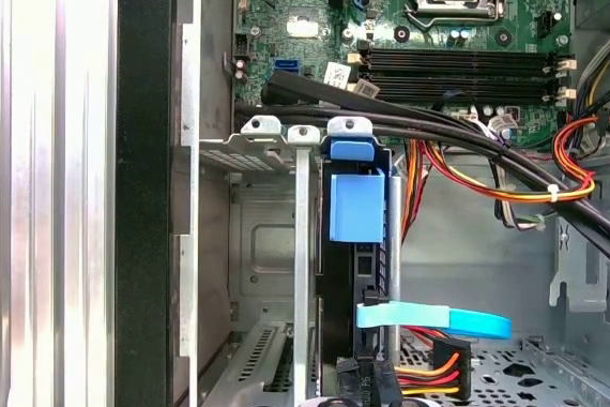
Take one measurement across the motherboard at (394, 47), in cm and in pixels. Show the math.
Actual size ≈ 24.4 cm
Edges: (234, 47), (569, 47)
Size in pixels = 569 - 234 = 335 px
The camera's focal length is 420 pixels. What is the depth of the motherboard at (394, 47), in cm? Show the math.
Distance from the camera = focal length · actual size / size in pixels = 420 · 24.4 / 335 = 30.6 cm
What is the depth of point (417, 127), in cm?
23.9
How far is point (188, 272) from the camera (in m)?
0.154
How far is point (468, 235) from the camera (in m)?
0.326
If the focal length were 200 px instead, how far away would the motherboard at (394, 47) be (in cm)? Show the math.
Distance from the camera = focal length · actual size / size in pixels = 200 · 24.4 / 335 = 14.6 cm
